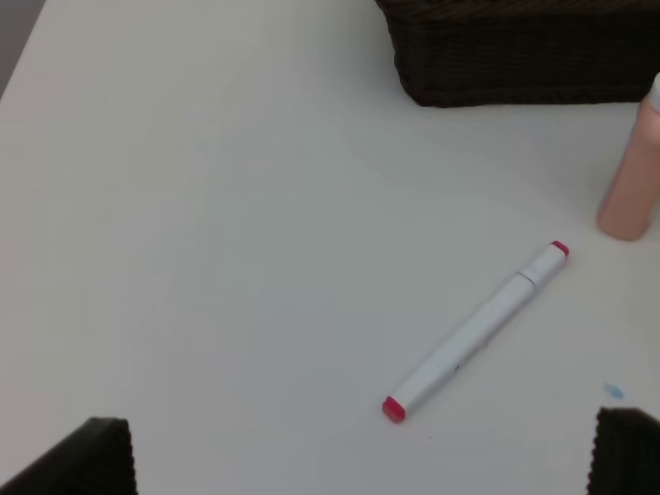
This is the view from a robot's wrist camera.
Q: Seen from the camera, which is farther off, the point at (519,99) or the marker at (476,330)? Reply in plain English.
A: The more distant is the point at (519,99).
Q: Which object, the point at (343,449) or the point at (471,197), has more distance to the camera? Reply in plain English.
A: The point at (471,197) is further away.
Q: At what distance from the camera does the point at (56,125) appear? Reply in plain English.
A: That's 0.523 m.
Q: Is the point at (310,432) nearer to the camera than the point at (486,274), or the other way round? Reply in plain English.
A: The point at (310,432) is nearer.
Q: Quick one: depth of the point at (236,182)? Reply in plain English.
A: Estimated at 0.477 m.
Q: I want to know how far the marker at (476,330) is from the point at (343,449). Reply in plain English.
A: My estimate is 0.094 m.
